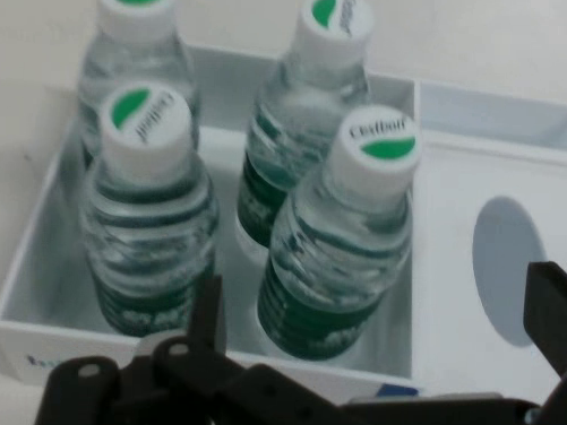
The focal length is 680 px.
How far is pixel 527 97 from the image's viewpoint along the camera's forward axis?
16.60 inches

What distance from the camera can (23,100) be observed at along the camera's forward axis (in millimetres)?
471

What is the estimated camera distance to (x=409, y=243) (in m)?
0.290

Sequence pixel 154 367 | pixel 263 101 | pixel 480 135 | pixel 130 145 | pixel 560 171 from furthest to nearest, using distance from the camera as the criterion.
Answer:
pixel 480 135 > pixel 560 171 > pixel 263 101 > pixel 130 145 > pixel 154 367

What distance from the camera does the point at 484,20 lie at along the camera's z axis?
22.77 inches

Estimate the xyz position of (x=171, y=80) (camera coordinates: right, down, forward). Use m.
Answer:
(-0.050, -0.059, 0.302)

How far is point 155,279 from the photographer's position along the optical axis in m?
0.288

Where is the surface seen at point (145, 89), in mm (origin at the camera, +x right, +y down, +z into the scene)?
(-49, -44, 243)

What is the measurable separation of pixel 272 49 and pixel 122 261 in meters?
0.298

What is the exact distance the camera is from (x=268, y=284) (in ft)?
1.082

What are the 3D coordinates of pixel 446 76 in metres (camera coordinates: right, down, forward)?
(0.126, -0.106, 0.538)

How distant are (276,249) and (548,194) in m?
0.175

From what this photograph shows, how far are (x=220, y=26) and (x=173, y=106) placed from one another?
0.315 m

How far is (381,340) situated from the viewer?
37.0 cm

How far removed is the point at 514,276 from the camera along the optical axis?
35.8 cm

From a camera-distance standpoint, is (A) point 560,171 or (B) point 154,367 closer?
(B) point 154,367

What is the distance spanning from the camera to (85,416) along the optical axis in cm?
11.3

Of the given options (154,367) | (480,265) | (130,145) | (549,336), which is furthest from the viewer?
(480,265)

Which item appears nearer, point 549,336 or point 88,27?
point 549,336

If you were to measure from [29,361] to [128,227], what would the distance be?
11.6cm

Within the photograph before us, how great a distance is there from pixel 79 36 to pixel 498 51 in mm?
329
